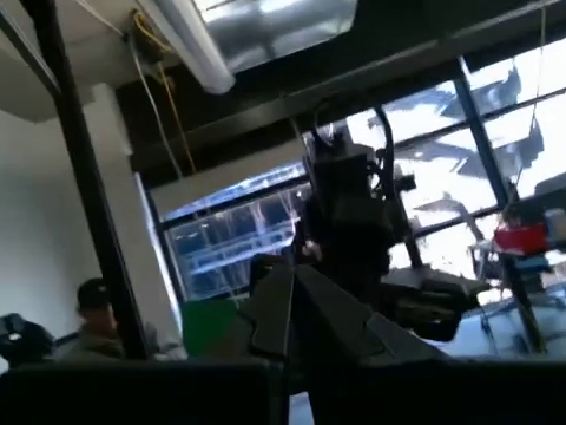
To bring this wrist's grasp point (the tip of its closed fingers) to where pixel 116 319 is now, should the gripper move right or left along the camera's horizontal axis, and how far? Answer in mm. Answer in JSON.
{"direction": "left", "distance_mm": 293}

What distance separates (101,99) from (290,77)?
1.710 m

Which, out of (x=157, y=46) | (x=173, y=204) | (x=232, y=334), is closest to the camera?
(x=232, y=334)

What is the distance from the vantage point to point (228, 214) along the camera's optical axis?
3591 millimetres

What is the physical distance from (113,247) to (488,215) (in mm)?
3453

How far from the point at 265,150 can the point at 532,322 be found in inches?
95.17

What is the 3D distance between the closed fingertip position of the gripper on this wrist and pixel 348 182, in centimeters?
28.1

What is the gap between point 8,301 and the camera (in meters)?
2.291

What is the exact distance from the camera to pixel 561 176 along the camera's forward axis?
335.8cm

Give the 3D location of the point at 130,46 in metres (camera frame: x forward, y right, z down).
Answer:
(2.854, -1.174, -1.272)

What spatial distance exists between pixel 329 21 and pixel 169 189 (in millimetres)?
2026

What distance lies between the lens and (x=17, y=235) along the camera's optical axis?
2.544 m

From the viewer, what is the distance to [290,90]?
3.254m

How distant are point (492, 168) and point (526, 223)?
1.065m

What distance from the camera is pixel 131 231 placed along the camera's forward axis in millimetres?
3310

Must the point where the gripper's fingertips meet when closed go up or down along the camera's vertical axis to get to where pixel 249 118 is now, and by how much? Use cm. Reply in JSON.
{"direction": "up", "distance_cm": 84.0}

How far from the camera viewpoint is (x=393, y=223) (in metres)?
0.333

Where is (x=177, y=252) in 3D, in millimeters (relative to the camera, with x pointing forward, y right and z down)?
(3597, -1011, 378)

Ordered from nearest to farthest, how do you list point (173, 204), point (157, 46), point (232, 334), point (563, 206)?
1. point (232, 334)
2. point (563, 206)
3. point (157, 46)
4. point (173, 204)

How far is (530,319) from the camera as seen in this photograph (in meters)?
2.502

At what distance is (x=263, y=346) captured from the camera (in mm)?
61

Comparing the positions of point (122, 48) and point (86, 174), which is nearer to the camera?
point (86, 174)

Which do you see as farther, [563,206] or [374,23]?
[374,23]

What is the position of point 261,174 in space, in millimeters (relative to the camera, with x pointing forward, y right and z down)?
(3573, -209, -357)

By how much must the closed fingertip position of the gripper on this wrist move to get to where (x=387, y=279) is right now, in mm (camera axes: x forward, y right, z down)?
(238, 89, 41)

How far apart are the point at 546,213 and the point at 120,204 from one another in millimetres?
3217
